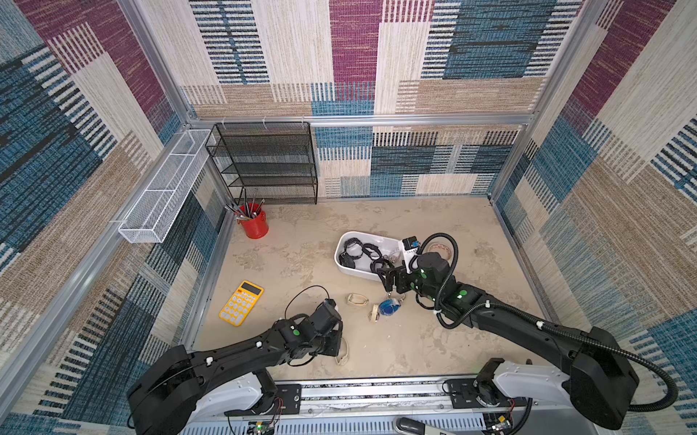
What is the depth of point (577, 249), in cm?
81.4
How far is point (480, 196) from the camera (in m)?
1.26
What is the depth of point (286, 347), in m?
0.57
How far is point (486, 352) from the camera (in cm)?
83.0
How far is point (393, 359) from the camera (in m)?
0.82
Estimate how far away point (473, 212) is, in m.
1.19
